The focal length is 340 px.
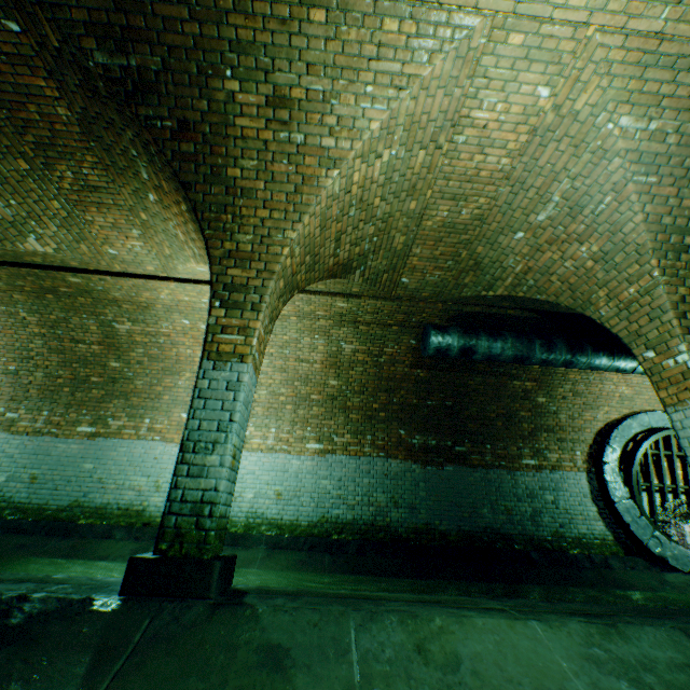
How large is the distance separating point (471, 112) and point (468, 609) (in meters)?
4.52

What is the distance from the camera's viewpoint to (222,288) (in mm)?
3512

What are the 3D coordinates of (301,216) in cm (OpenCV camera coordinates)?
(-46, -136, 364)

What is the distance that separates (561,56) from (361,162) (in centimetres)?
198

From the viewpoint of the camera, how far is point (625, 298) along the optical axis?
4223 mm

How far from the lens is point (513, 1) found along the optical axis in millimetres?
2730

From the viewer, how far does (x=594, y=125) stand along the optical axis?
11.4 feet

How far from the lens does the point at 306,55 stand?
3113 mm

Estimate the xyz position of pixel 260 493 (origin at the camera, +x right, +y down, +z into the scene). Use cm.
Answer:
(-179, 314, 730)

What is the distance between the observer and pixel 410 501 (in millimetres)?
7465

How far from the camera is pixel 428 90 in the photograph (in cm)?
332

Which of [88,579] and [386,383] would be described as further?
[386,383]

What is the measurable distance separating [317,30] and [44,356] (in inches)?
340

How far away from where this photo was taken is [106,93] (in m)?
3.41

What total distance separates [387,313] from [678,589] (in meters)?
7.61

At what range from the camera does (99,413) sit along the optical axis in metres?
7.71

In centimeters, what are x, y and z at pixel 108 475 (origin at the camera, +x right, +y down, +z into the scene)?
(-495, 274, 721)

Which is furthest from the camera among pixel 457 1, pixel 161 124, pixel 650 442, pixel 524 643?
pixel 650 442

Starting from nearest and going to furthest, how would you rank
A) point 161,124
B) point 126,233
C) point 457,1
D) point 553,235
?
point 457,1
point 161,124
point 553,235
point 126,233

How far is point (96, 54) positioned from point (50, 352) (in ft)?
22.9

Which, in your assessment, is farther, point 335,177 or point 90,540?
point 90,540

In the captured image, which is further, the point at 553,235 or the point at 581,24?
the point at 553,235

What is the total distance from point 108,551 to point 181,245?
562cm
